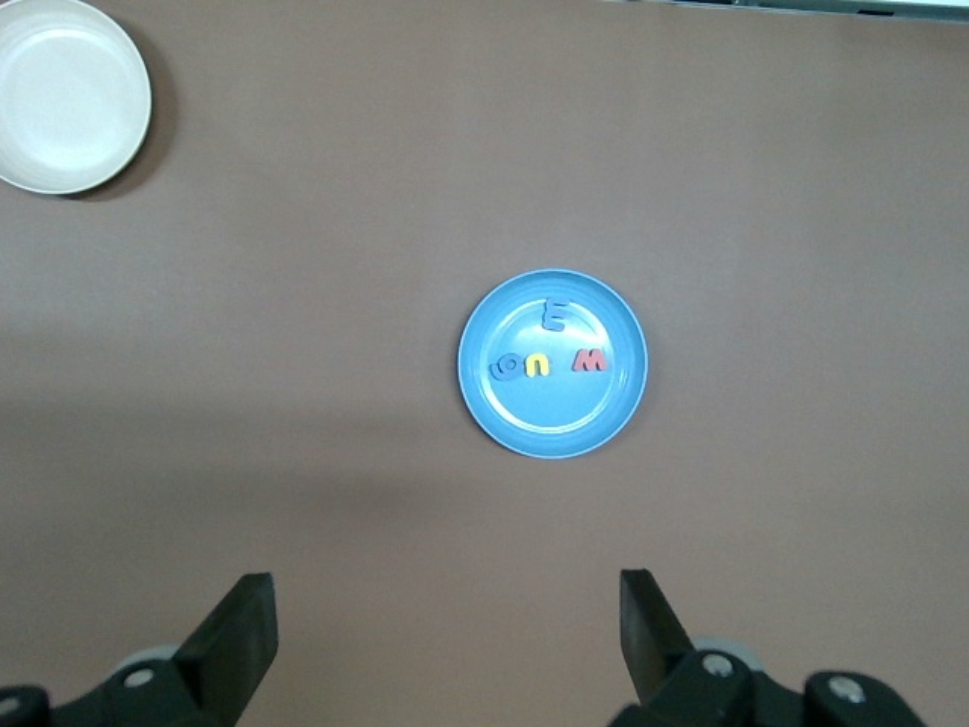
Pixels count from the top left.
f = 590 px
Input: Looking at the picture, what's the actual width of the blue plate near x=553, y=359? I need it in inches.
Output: Looks like 7.8 inches.
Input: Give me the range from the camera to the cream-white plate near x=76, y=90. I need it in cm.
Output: It's 61.0 centimetres away.
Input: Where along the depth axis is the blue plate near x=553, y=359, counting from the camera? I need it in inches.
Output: 24.7 inches from the camera.
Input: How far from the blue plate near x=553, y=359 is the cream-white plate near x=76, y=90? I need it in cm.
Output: Just about 57.7 centimetres.
